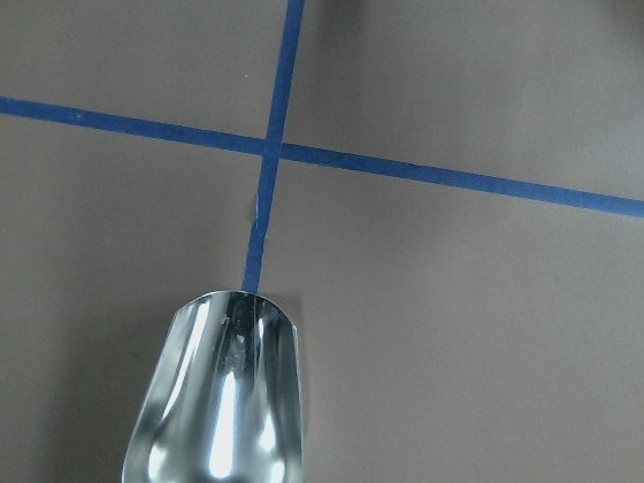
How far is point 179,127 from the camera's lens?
1.058 ft

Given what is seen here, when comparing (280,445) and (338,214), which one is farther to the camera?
(338,214)

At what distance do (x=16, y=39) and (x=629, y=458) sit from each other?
46.1 cm

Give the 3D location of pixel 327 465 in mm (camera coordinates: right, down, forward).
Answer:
(3, 139, 331)

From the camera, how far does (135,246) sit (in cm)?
32.3

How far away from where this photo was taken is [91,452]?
325 millimetres

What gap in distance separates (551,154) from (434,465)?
0.208 metres

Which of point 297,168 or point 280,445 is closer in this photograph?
point 280,445

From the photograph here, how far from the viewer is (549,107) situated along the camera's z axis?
0.333 m

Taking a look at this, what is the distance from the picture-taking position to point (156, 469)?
30.1 cm

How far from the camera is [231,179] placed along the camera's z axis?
325 mm

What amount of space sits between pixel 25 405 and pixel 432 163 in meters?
0.291

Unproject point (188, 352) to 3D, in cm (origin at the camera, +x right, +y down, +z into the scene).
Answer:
(-7.8, 6.5, 30.9)

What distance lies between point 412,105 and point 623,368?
0.214m

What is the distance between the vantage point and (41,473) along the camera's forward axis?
32.3 cm

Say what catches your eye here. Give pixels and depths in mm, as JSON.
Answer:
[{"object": "shiny steel scoop", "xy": [216, 416], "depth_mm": 304}]

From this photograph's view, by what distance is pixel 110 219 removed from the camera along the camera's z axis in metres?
0.322
